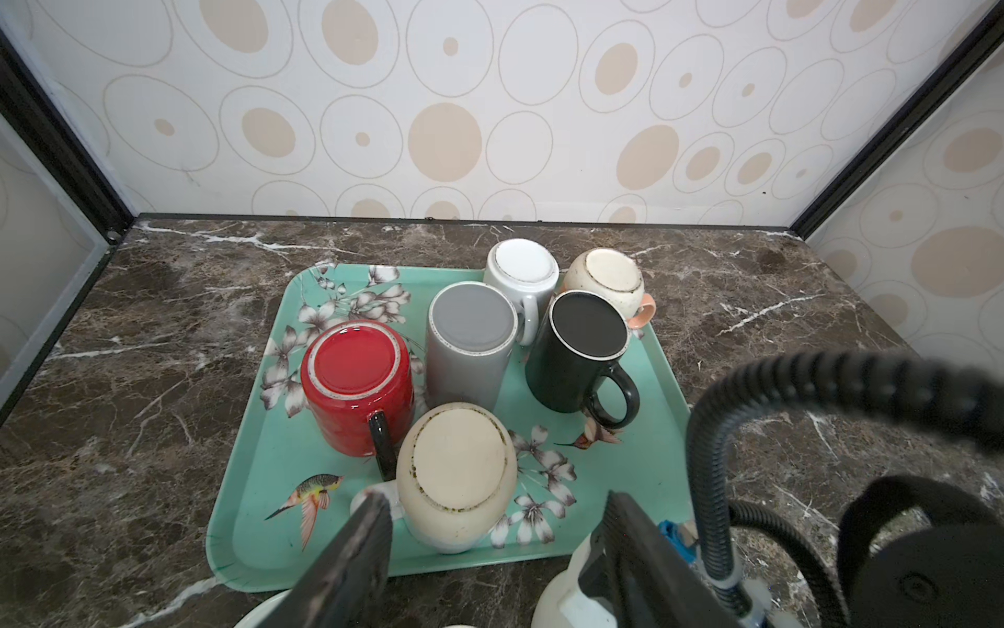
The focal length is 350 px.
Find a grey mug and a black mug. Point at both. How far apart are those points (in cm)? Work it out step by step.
Grey mug: at (472, 323), depth ≈ 28.9 cm
Black mug: at (580, 345), depth ≈ 31.7 cm
Gap in the image plane ≈ 9.7 cm
Depth gap = 31.7 − 28.9 = 2.8 cm
Total distance = √(gap in the image plane² + depth gap²) = √(9.7² + 2.8²) = 10.1 cm
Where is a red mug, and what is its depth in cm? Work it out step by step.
Pixel: (357, 365)
Edges: (349, 321), (366, 456)
Size in the image = √((366 − 349)² + (456 − 321)²) = 136 px
Actual size ≈ 11.1 cm
Distance from the camera = focal length × actual size ÷ size in the image = 350 × 11.1 ÷ 136 = 28.6 cm
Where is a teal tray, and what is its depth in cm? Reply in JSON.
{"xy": [259, 557], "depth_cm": 26.6}
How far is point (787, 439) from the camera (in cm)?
41.2
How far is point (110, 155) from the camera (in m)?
0.43
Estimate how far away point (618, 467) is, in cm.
35.6
